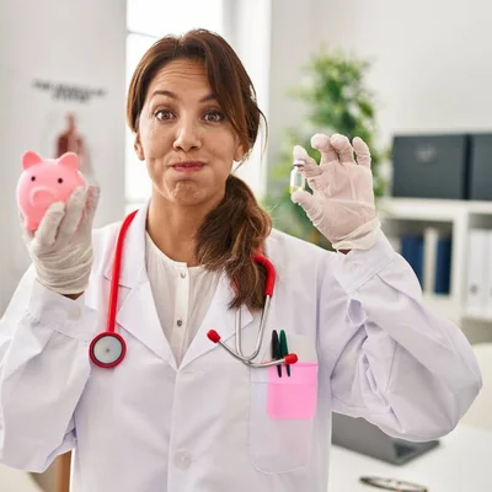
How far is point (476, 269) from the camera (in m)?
2.78
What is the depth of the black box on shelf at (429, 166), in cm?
293.4
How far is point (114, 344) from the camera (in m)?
1.14
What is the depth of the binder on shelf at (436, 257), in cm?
296.1
